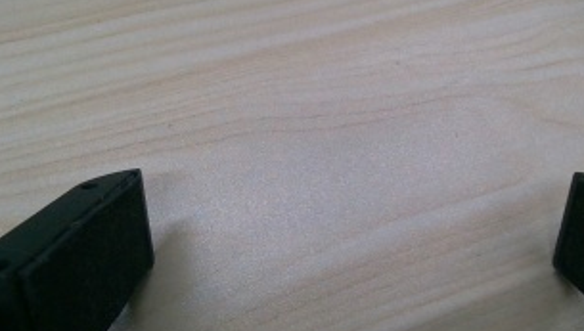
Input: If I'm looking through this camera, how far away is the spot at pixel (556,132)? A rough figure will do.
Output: Approx. 10 cm
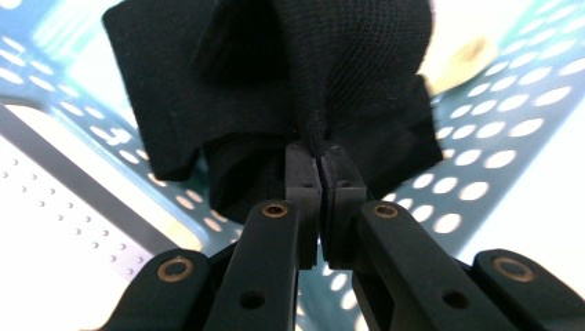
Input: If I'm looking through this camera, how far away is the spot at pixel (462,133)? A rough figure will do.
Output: Approx. 14 cm
